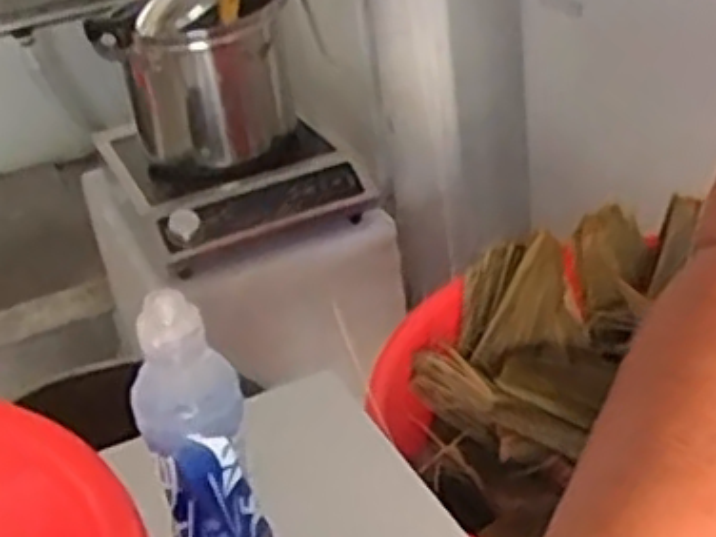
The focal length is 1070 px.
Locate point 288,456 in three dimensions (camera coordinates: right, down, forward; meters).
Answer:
(-0.055, 0.150, 0.851)

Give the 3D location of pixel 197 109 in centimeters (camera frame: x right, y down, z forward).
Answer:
(-21.9, -21.7, 146.7)

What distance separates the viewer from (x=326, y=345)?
1.637m

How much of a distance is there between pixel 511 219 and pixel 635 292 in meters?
0.707

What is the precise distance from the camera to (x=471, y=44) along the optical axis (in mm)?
1624

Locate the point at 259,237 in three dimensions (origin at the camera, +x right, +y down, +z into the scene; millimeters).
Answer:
(-129, -41, 1412)

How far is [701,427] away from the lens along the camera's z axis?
0.887ft

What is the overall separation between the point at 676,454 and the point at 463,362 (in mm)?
795

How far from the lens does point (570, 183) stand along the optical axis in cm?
137.5

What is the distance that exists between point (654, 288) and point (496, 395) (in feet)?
0.725

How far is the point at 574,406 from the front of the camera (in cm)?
102.5

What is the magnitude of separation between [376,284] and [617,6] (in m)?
0.488

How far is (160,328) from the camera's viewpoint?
2.114 feet

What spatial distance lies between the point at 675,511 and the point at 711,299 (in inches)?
2.98

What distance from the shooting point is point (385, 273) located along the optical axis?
1490 millimetres

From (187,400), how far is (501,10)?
1.204 m

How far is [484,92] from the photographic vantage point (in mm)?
1710

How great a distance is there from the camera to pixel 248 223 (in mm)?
1408
